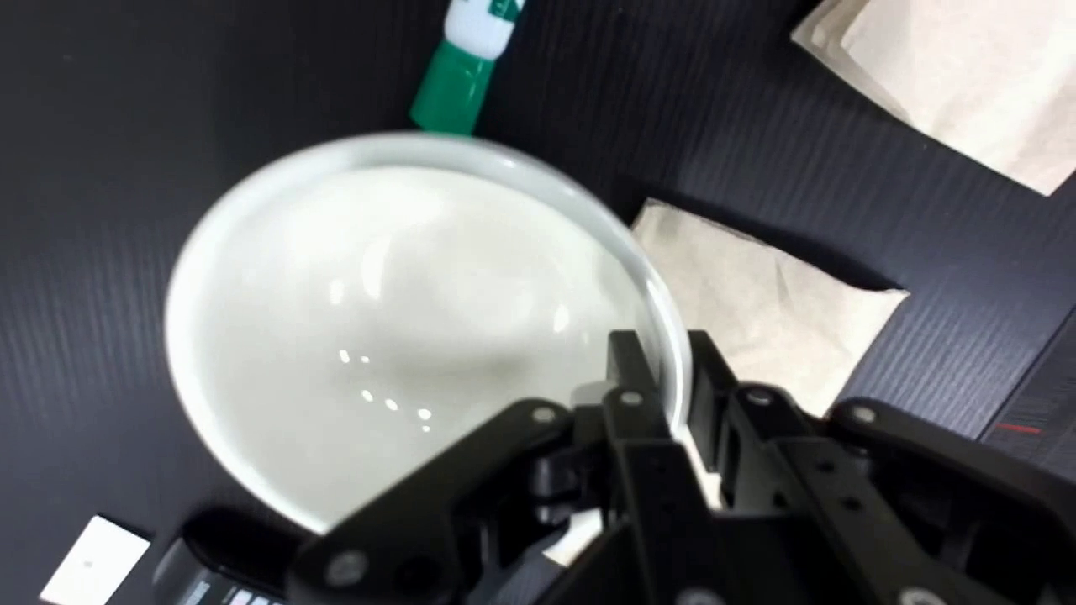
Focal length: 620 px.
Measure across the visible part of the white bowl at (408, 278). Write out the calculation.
Real size ≈ 11.9 cm
Edge pixels: (174, 383), (634, 243)
Size in the image = √((634 − 174)² + (383 − 243)²) = 481 px
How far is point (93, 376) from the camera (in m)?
0.229
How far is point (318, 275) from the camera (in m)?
0.172
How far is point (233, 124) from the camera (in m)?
0.183
